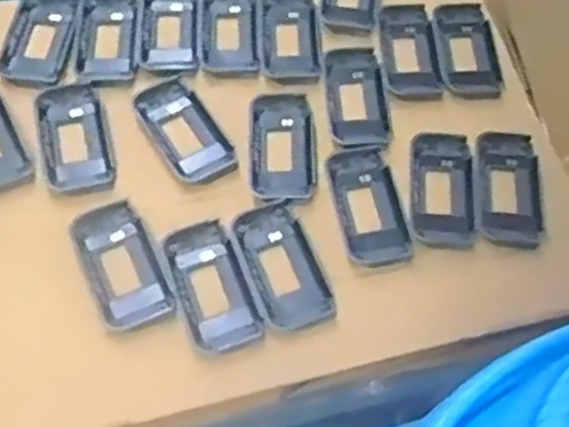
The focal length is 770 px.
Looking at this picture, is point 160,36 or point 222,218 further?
point 160,36

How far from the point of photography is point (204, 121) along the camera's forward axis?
1.555 ft

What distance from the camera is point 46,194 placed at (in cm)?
44.9

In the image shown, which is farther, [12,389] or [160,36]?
[160,36]

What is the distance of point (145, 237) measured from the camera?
1.432 feet

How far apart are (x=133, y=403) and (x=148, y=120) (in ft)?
0.56

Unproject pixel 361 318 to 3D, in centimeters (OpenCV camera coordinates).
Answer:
(4.1, 5.6, 40.9)

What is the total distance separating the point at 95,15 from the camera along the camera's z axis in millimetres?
516

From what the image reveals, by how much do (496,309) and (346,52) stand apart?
0.20 meters

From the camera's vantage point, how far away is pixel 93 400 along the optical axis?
0.39m

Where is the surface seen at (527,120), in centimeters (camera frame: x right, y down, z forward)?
(15.1, -5.8, 46.9)

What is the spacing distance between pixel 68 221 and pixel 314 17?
0.677ft

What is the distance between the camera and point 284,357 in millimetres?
399

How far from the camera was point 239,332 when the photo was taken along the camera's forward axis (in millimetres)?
402

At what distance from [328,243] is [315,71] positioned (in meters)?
0.12

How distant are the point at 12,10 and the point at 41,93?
0.245 feet

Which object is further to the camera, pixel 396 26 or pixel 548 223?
pixel 396 26

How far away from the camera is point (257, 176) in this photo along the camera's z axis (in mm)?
449

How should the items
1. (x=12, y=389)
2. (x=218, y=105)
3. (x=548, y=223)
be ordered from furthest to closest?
(x=218, y=105)
(x=548, y=223)
(x=12, y=389)

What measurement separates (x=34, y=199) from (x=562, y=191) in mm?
303

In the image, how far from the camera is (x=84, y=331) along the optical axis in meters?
0.41

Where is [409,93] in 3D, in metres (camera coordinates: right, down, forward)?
(0.079, -0.076, 0.484)

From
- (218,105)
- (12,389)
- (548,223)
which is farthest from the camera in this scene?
(218,105)
